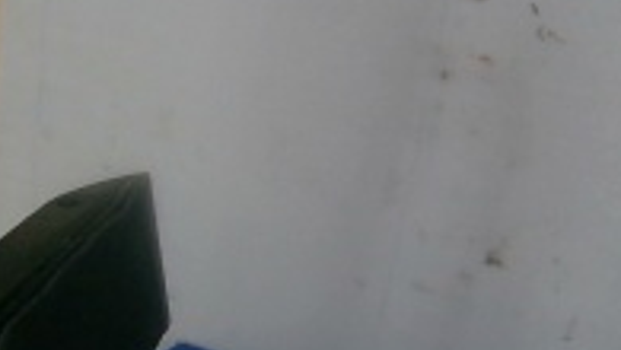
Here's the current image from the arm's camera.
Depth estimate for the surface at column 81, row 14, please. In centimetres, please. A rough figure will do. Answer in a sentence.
Looking through the camera, the surface at column 81, row 14 is about 32cm away.
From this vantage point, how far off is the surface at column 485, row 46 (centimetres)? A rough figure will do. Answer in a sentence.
The camera sees the surface at column 485, row 46 at a depth of 26cm.
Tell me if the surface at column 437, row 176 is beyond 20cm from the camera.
yes
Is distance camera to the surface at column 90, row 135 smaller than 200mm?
no
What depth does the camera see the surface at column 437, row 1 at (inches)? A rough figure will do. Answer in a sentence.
From the lens, the surface at column 437, row 1 is about 10in away.
